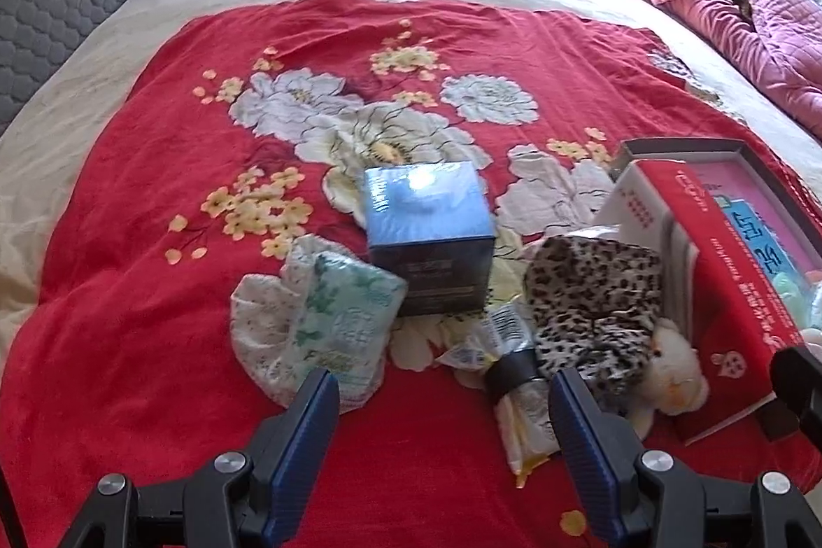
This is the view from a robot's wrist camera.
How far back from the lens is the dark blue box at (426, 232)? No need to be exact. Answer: about 25 centimetres
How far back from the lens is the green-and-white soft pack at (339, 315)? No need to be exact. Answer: about 21 centimetres
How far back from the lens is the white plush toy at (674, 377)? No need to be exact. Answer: about 21 centimetres
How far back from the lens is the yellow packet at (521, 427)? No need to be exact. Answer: about 22 centimetres
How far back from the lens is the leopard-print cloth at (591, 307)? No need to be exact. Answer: about 25 centimetres
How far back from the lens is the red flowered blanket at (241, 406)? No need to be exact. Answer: about 22 centimetres
